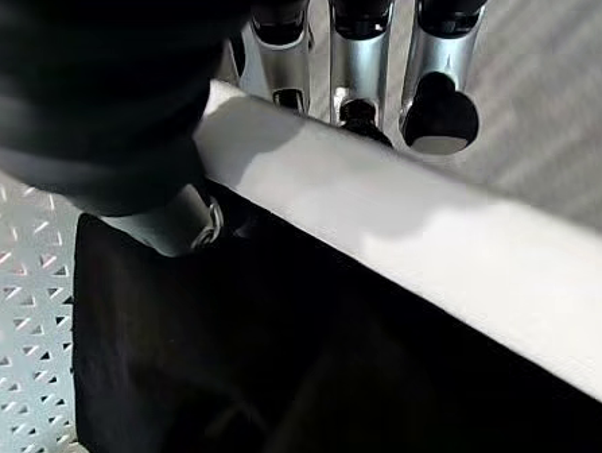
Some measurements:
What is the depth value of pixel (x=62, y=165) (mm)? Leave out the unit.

74

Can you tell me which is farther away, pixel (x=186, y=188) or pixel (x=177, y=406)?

pixel (x=177, y=406)

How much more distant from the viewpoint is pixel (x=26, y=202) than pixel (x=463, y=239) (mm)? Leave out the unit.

109

